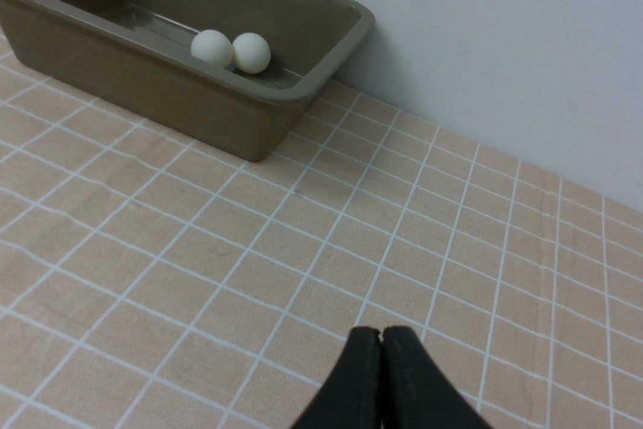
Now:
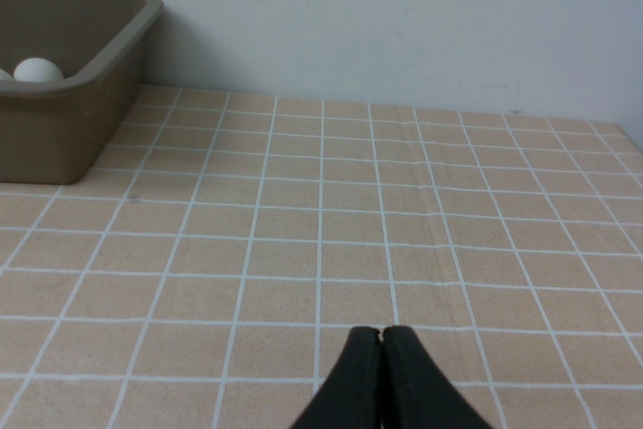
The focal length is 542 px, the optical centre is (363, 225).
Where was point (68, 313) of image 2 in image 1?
[228, 282]
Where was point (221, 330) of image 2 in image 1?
[337, 343]
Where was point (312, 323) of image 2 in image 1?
hidden
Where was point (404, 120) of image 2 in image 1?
[548, 189]
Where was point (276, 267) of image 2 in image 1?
[394, 301]
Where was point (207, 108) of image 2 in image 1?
[377, 120]
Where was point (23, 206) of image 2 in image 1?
[214, 171]
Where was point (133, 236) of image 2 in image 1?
[289, 229]
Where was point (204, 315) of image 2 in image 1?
[327, 324]
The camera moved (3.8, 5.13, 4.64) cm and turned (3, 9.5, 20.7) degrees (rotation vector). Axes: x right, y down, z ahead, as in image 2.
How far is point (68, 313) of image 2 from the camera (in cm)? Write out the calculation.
In image 1: (228, 282)
Lens distortion: small
Corrected for the turn = (228, 282) rotated by (-3, -9.5, -20.7) degrees = (165, 378)
Parallax in x = 165 − 68 = 97 px
Pixels from centre = 165 − 363 = -198 px
Depth = (focal length × move right − pixels from centre × move ahead) ÷ parallax = (542 × 3.8 − (-198) × 4.64) ÷ 97 = (2059.6 − (-918.72)) ÷ 97 = 2978.32 ÷ 97 = 30.7 cm
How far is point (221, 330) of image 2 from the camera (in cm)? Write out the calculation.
In image 1: (337, 343)
Lens distortion: small
Corrected for the turn = (337, 343) rotated by (-3, -9.5, -20.7) degrees = (297, 393)
Parallax in x = 297 − 221 = 76 px
Pixels from centre = 297 − 363 = -66 px
Depth = (focal length × move right − pixels from centre × move ahead) ÷ parallax = (542 × 3.8 − (-66) × 4.64) ÷ 76 = (2059.6 − (-306.24)) ÷ 76 = 2365.84 ÷ 76 = 31.1 cm
